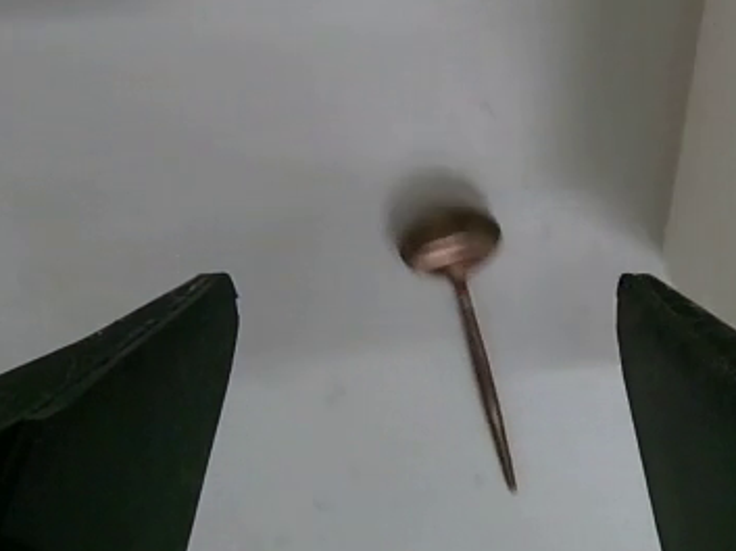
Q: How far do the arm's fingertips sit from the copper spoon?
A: Close to 0.090 m.
